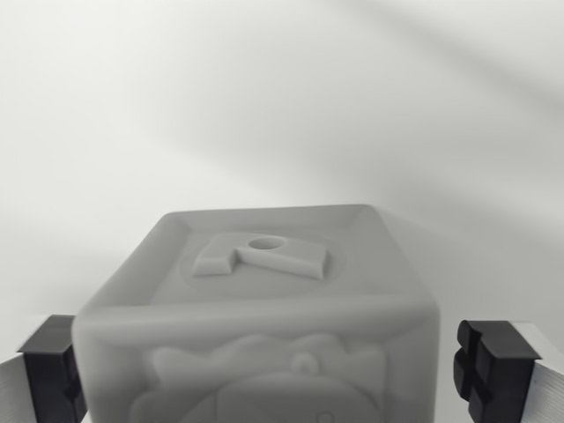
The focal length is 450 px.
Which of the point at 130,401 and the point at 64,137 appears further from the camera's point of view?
the point at 64,137

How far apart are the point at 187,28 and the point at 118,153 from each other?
3.3 centimetres

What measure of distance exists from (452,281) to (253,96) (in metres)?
0.07

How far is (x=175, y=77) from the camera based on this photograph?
10.0 centimetres

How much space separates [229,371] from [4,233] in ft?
0.25

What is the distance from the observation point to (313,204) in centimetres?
10.9

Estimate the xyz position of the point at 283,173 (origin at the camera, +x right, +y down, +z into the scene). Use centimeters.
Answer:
(-0.1, -0.9, 10.6)

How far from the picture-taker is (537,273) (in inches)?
4.50

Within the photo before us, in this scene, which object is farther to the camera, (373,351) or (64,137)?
(64,137)

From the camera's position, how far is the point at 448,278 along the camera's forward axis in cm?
11.4

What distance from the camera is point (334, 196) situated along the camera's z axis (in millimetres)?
108

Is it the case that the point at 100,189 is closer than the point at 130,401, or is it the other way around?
the point at 130,401

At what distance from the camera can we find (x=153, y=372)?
0.225ft

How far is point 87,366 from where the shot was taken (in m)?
0.07

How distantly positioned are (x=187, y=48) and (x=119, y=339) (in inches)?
2.50

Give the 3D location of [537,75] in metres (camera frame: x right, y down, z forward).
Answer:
(0.055, -0.031, 0.100)

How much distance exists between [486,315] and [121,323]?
93mm

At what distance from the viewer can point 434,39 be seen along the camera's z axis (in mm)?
98

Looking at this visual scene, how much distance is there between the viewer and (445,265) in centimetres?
11.3

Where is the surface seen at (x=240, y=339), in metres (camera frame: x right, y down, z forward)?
(-0.007, 0.019, 0.067)

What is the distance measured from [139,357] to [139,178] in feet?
0.17
